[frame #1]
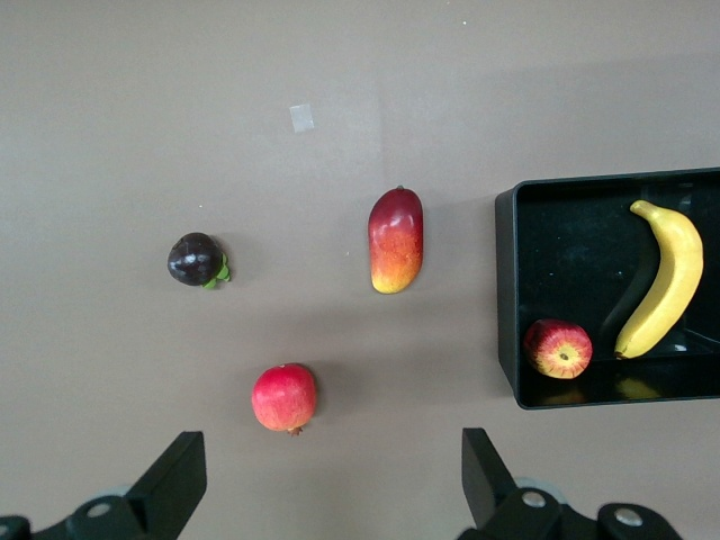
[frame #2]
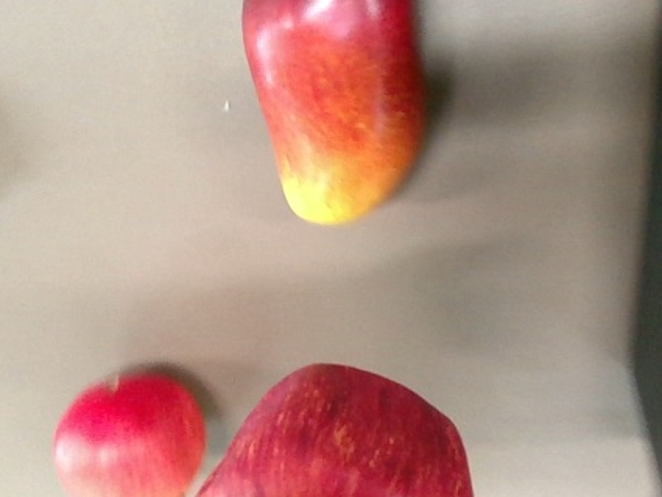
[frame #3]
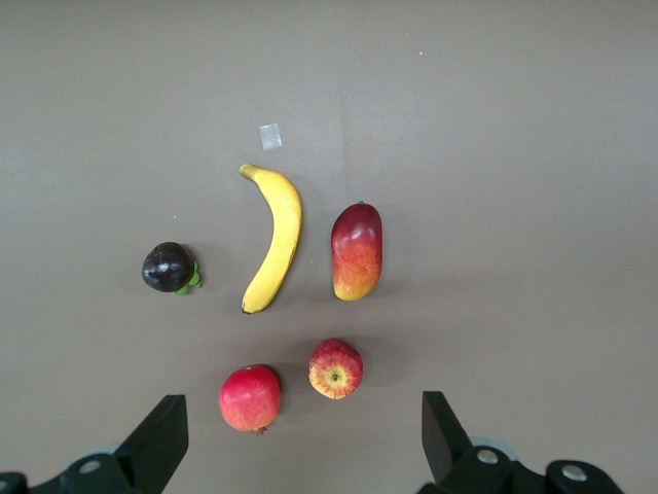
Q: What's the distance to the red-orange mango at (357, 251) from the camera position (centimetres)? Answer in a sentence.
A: I'd say 47.0 cm.
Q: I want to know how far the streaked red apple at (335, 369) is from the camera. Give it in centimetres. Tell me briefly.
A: 48.1 cm from the camera.
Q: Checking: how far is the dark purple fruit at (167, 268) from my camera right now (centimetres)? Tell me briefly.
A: Close to 47.7 cm.
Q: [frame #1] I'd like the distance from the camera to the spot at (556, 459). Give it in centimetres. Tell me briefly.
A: Around 57.9 cm.
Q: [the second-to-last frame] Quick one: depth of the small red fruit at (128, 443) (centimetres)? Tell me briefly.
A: Looks like 30.3 cm.
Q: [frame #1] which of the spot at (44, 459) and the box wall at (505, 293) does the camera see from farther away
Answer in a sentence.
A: The spot at (44, 459) is farther.
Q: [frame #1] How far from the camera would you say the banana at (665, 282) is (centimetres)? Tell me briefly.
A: 51.0 cm or so.
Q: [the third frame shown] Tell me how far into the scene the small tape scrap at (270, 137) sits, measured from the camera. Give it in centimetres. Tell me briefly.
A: Around 50.6 cm.
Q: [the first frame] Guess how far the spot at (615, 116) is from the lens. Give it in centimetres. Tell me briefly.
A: Depth: 50.5 cm.
